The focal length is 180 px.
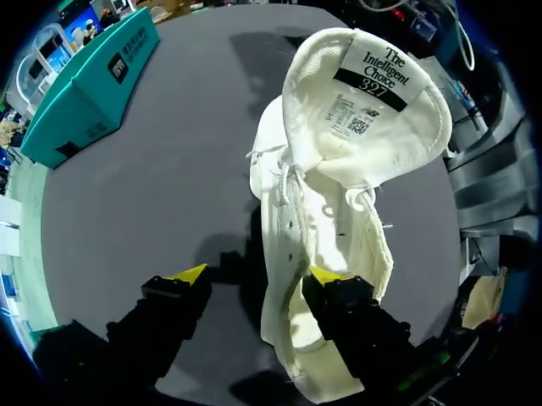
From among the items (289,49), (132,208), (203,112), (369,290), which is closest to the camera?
(369,290)

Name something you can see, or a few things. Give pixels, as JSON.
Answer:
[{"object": "shoe", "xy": [339, 169]}]

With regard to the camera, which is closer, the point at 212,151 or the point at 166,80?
the point at 212,151

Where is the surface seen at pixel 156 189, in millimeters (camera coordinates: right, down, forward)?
(-137, -17, 196)

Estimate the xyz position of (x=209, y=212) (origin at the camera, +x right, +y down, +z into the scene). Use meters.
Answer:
(-0.061, 0.011, 0.192)

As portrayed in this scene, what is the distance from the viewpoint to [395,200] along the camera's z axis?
20.1 centimetres

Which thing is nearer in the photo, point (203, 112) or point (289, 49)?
point (203, 112)

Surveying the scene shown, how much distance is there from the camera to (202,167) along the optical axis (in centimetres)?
20.3

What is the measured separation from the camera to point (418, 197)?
20.4cm

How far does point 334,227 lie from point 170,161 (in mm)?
208

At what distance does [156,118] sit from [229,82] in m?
0.130

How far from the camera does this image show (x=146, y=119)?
8.61 inches

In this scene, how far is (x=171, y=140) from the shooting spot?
210 mm

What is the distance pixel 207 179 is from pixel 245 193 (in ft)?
0.158

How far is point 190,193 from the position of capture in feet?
0.643

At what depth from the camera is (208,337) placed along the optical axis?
0.524ft

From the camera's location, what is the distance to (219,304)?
17.0 cm

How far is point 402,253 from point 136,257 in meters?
0.351
